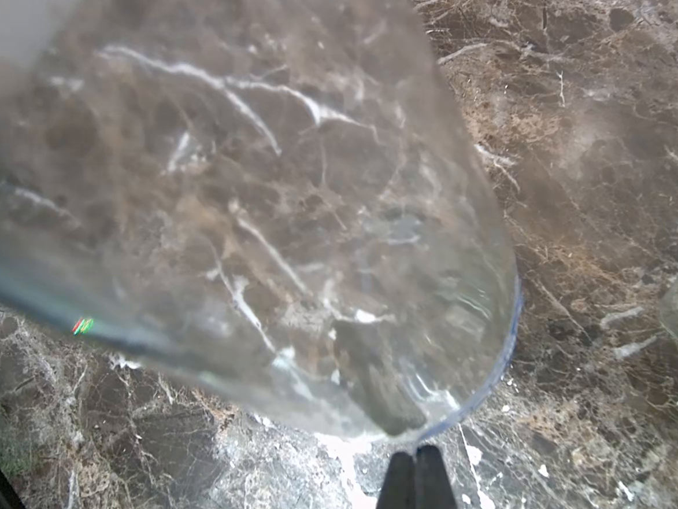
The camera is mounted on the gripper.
Is the spot at pixel (628,379) in front of the spot at pixel (424,10), as seen from the camera?
[a] No [b] Yes

[b]

Is the spot at pixel (490,88) in front of the spot at pixel (549,213), as seen from the camera?
[a] Yes [b] No

[b]

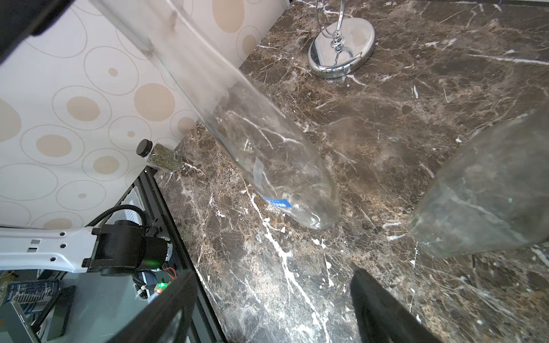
Is the spot at pixel (247,68) in front of the spot at pixel (435,54), as seen from the camera?
[a] No [b] Yes

[a]

Is the spot at pixel (232,279) in front of the spot at pixel (439,266), as seen from the camera?
[a] Yes [b] No

[b]

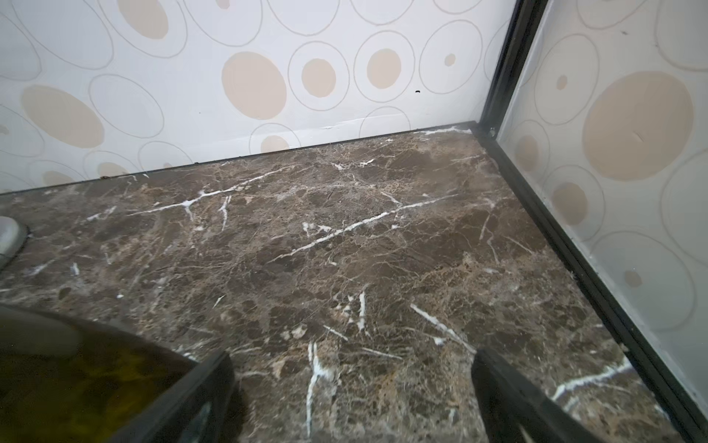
Is the spot at pixel (258,374) in front of the spot at pixel (179,27), as seen from the camera?
[a] No [b] Yes

[b]

Is the spot at pixel (264,35) in front of the spot at pixel (131,191), as seen from the camera?
[a] No [b] Yes

[b]

